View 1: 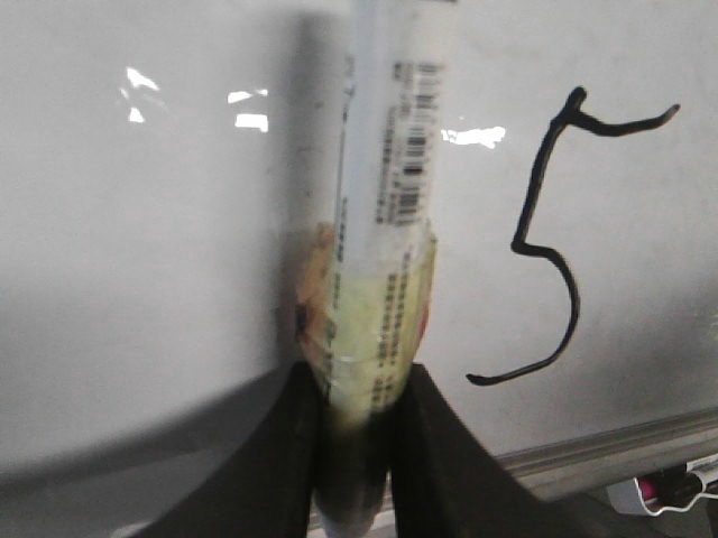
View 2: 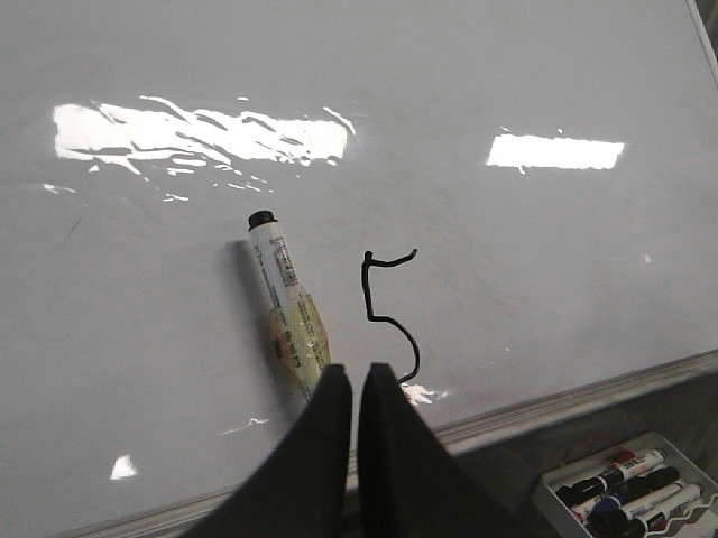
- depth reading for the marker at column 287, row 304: 274 mm.
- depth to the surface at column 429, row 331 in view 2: 339 mm.
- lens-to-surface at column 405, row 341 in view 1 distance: 107 mm.
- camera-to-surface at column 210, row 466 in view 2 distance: 257 mm.
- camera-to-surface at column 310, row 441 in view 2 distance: 83 mm.
